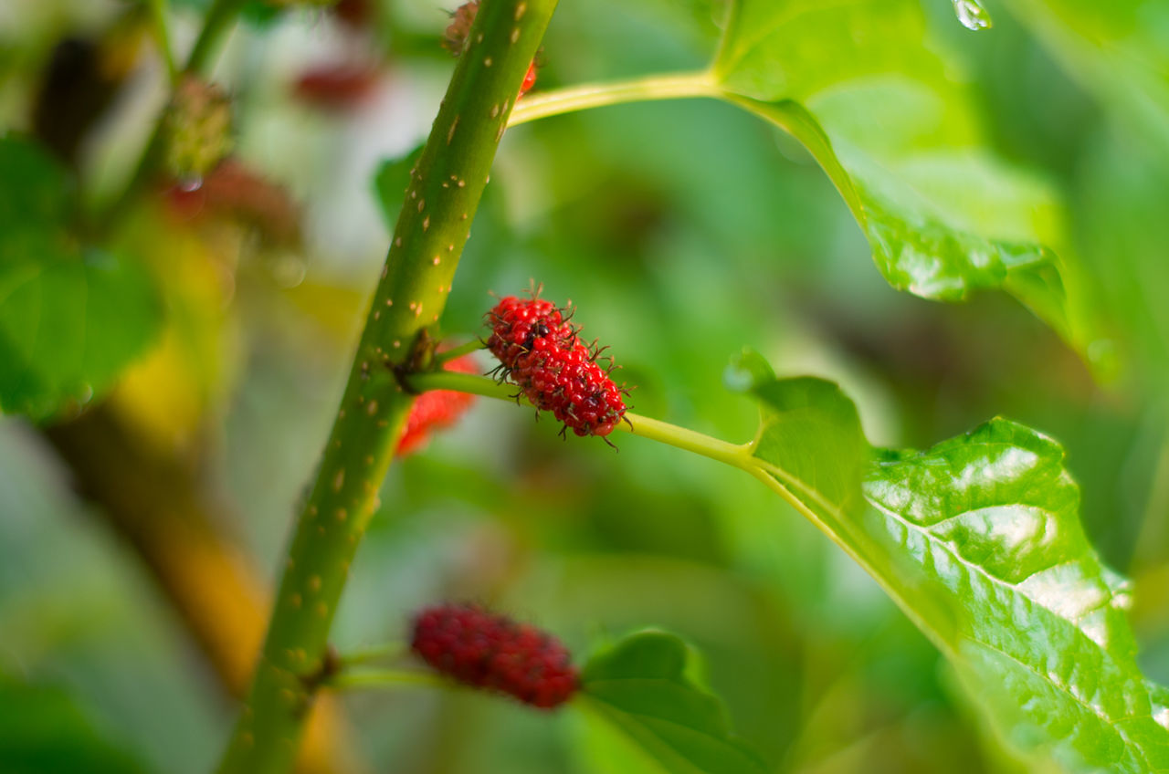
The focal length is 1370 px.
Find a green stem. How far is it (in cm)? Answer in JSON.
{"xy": [630, 427], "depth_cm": 15.7}
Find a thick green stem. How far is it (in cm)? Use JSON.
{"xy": [613, 95], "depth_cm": 18.0}
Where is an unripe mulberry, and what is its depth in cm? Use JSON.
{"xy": [495, 653], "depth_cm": 18.3}
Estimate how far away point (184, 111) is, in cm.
20.4
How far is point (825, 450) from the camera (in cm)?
15.6
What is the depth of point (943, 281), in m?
0.171
